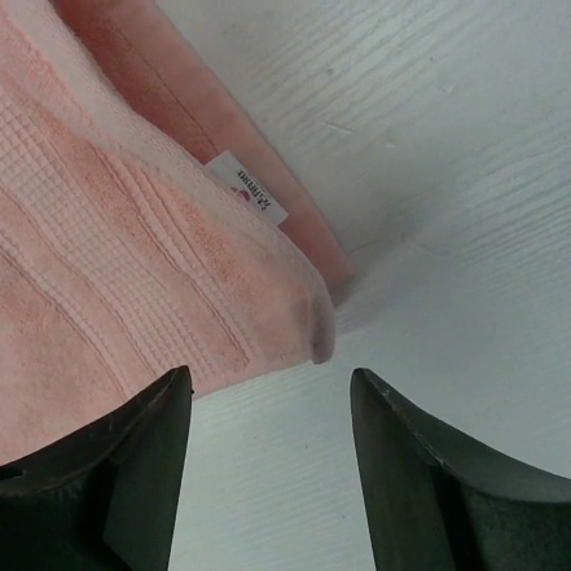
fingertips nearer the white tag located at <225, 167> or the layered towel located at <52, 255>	The white tag
